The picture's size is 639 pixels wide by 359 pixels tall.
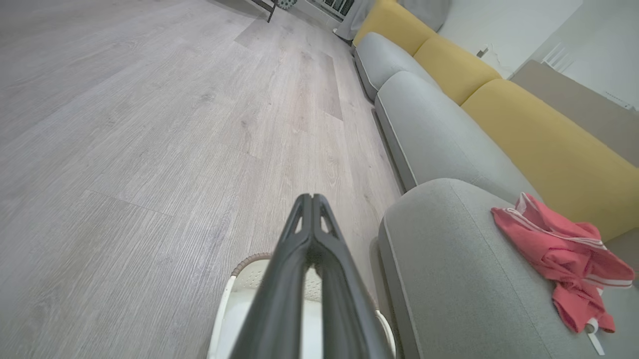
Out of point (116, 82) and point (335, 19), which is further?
point (335, 19)

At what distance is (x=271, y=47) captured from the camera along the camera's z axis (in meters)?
1.607

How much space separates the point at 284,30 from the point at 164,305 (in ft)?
7.116

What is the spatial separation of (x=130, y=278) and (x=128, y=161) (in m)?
0.294

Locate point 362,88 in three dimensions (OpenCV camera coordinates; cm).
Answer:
(37.3, -69.1, 202.9)

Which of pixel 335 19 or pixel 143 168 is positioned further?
pixel 335 19

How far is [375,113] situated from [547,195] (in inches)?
41.80

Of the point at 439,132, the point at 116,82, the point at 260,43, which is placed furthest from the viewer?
the point at 260,43

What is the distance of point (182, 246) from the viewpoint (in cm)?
51.8

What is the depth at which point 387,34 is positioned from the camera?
2487 millimetres

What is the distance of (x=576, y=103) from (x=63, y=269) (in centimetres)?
222.0

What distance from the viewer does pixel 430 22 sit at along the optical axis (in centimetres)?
282.8

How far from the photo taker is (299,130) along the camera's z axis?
1.071 m

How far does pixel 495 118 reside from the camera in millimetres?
1450

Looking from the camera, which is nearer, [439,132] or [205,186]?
[205,186]

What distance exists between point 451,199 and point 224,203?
573mm

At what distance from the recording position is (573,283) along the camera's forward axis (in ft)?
1.389

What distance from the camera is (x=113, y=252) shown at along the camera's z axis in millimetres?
449

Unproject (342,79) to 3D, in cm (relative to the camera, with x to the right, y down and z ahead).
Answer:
(19.1, -72.7, 191.6)

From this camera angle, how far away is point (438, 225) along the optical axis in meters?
0.572

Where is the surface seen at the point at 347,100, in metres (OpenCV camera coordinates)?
(0.199, -0.470, 1.628)

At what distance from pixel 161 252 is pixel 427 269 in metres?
0.573

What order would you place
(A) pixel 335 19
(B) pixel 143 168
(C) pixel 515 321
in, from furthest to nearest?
(A) pixel 335 19 > (B) pixel 143 168 > (C) pixel 515 321
